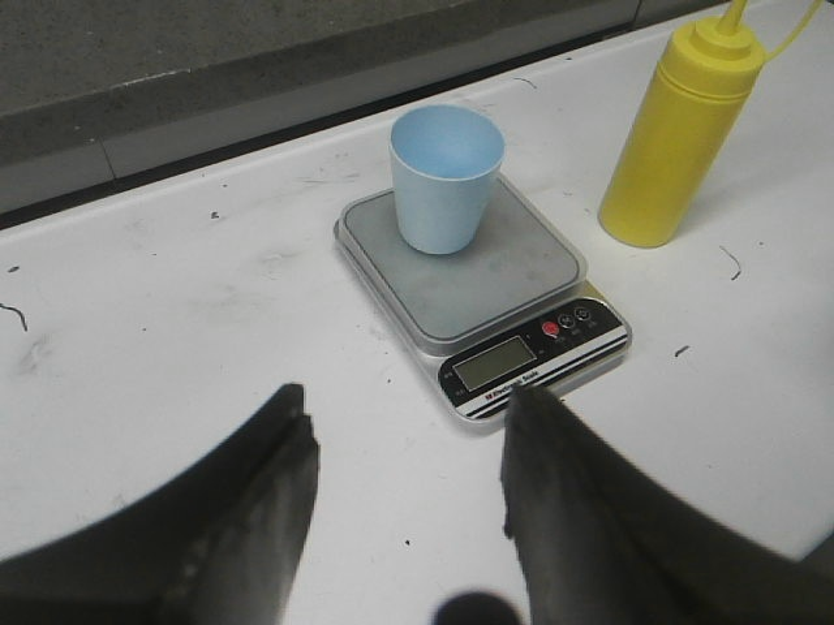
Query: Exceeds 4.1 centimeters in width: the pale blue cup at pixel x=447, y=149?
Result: Yes
